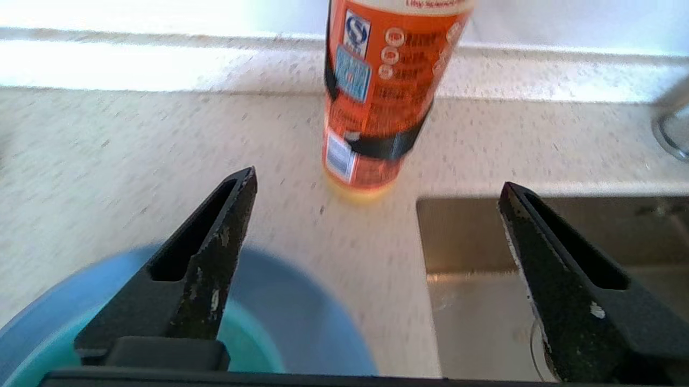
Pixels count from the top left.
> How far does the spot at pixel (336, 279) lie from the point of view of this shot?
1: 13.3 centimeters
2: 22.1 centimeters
2
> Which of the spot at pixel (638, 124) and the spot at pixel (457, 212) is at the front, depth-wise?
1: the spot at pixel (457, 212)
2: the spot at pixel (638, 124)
1
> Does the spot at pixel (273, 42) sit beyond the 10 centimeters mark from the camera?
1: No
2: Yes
2
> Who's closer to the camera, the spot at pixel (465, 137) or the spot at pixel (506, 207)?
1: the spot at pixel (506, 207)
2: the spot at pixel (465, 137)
1
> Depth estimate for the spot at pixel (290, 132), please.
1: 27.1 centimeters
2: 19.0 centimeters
1
